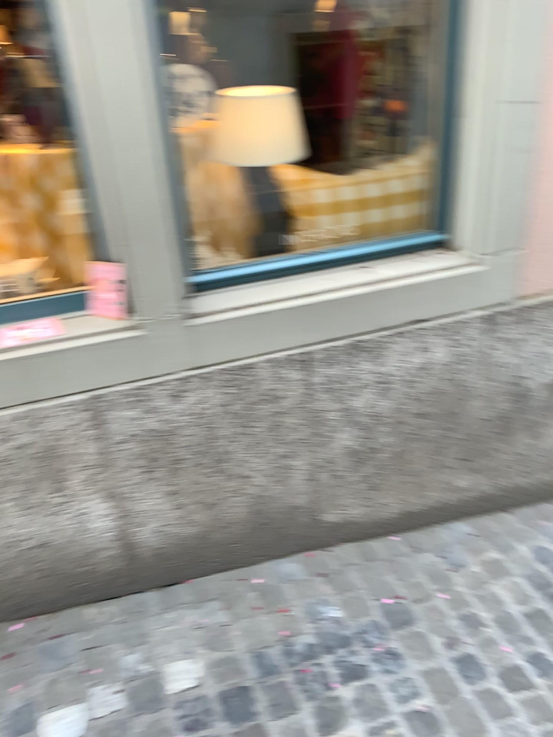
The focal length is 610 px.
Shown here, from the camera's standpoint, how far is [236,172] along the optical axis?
203 centimetres

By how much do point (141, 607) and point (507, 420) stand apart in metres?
1.38

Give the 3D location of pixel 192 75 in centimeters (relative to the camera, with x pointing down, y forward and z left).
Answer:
(-100, 214, 29)

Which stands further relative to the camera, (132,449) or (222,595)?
(222,595)

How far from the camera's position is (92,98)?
143cm

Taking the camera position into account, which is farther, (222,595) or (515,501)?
(515,501)

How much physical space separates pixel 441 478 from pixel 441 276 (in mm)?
749

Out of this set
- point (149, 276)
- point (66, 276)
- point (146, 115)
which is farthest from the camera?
point (66, 276)

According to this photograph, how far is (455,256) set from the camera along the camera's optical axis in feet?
6.35

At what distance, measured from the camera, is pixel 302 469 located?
197 centimetres

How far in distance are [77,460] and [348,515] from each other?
3.07 feet

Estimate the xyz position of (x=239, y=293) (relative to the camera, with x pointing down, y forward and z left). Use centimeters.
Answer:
(-19, 175, 10)

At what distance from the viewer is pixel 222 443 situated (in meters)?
1.84

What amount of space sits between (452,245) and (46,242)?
4.24 feet

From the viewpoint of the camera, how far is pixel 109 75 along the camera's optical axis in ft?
4.48

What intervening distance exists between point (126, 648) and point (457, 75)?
1.92m

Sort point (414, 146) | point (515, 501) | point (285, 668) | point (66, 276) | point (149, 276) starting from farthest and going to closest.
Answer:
point (515, 501) → point (414, 146) → point (66, 276) → point (285, 668) → point (149, 276)

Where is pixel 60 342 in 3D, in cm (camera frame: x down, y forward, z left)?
(-5, 159, 56)

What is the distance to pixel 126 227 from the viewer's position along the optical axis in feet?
5.08

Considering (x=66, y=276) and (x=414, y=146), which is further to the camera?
(x=414, y=146)

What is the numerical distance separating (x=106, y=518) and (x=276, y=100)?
51.6 inches

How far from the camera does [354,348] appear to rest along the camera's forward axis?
185 centimetres

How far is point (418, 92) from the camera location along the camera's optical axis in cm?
197
